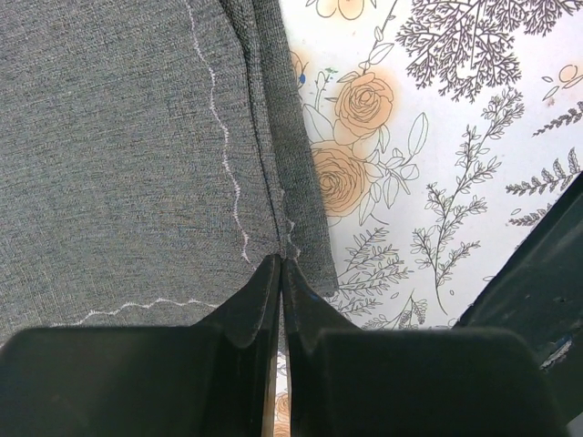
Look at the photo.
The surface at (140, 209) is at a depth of 17.9 cm.
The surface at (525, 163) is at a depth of 17.6 cm.
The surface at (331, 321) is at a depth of 8.2 cm.
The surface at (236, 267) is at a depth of 18.3 cm.
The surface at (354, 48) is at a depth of 15.6 cm.
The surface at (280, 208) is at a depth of 16.6 cm.
